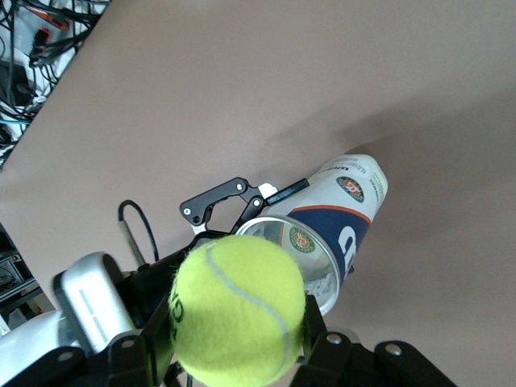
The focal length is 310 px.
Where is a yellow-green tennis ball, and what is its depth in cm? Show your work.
Position in the image: (237, 298)
Edge pixels: (170, 311), (304, 311)
Apparent size = 304 − 170 = 134 px
Physical size ≈ 5.8 cm
Depth = focal length × physical size / apparent size = 310 × 5.8 / 134 = 13.4 cm
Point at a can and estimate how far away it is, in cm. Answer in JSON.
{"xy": [321, 223], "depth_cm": 18.1}
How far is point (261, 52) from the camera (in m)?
0.366
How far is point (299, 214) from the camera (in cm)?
18.5
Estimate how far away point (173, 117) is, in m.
0.472
